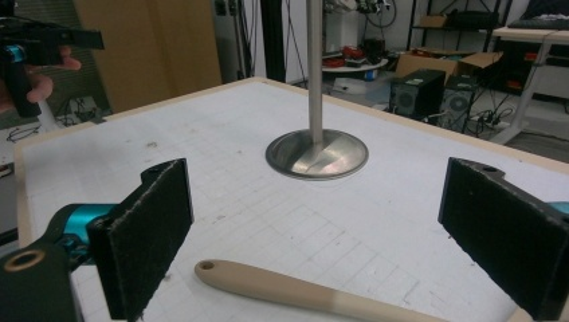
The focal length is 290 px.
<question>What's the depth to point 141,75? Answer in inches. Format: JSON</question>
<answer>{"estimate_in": 72.2}</answer>
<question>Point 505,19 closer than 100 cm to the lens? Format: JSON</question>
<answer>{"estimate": false}</answer>
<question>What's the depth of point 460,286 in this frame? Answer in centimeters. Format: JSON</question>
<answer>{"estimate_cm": 22.9}</answer>
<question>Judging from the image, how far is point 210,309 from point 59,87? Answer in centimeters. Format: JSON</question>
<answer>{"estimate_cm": 270.1}</answer>
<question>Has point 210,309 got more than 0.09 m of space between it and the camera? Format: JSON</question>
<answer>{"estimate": true}</answer>
